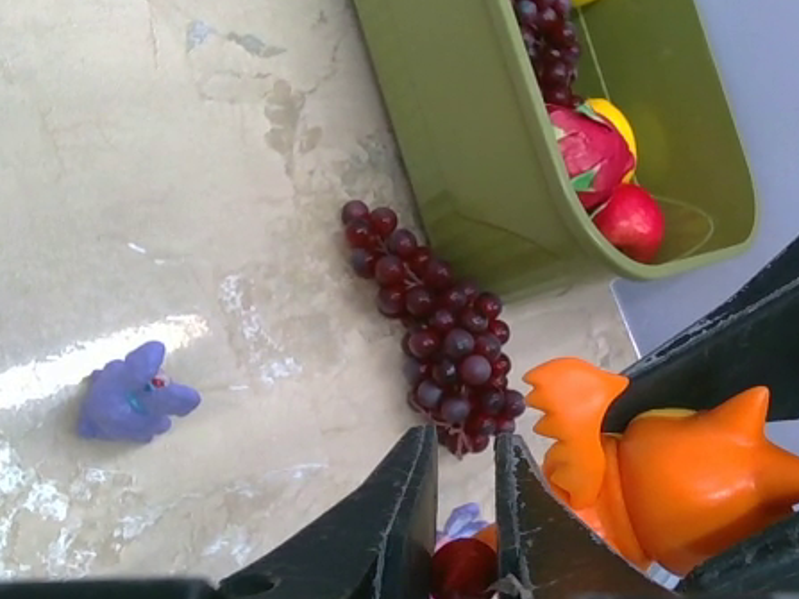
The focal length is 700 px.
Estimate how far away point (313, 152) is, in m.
0.500
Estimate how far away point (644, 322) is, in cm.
74.8
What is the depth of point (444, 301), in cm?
48.5
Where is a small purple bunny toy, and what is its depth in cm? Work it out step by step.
Position in the image: (133, 399)
Endpoints: (107, 364), (153, 436)
Span in the image = √((153 − 107)² + (436 − 364)²) = 85 px
Physical span ≈ 4.2 cm
Distance from the camera = focal length × physical span ÷ span in the image = 700 × 4.2 ÷ 85 = 34.6 cm
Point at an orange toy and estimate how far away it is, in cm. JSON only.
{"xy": [681, 487], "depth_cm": 14.7}
